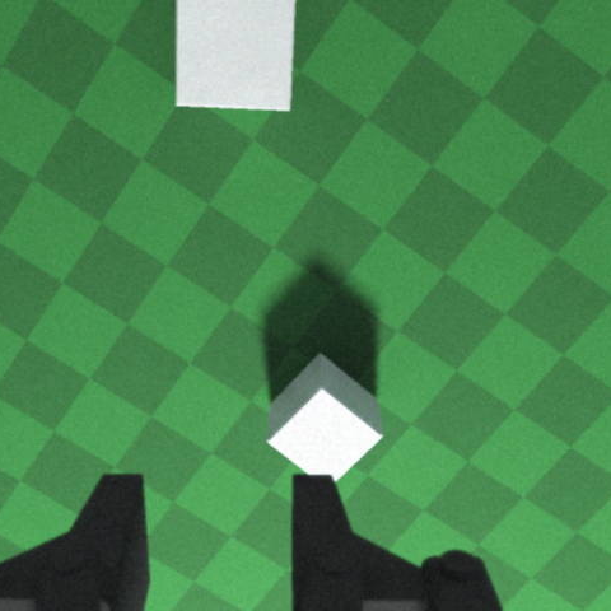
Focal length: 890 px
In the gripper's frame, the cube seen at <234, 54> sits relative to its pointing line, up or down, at 0.046 meters up.
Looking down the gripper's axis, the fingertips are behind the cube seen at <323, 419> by 0.274 meters.
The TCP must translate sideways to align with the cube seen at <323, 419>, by 0.031 meters to the right.
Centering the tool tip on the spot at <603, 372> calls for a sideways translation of 0.180 meters to the right.
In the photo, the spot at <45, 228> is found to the left of the gripper.
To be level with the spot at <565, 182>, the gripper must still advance 0.314 meters.
